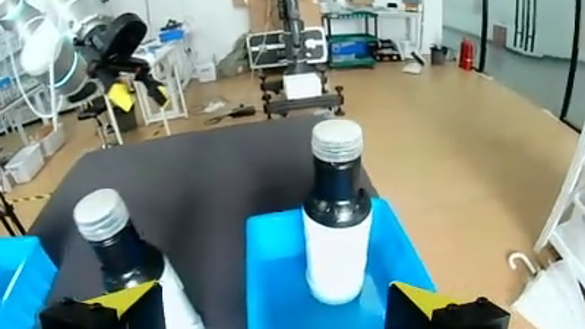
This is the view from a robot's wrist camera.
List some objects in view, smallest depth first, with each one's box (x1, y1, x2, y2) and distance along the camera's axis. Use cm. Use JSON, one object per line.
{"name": "black and white bottle", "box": [303, 120, 373, 306], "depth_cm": 25.5}
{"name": "white plastic bin", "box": [6, 143, 44, 184], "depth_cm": 214.2}
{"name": "white plastic bin", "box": [39, 123, 67, 158], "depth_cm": 261.2}
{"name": "red fire extinguisher", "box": [459, 38, 474, 70], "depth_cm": 344.0}

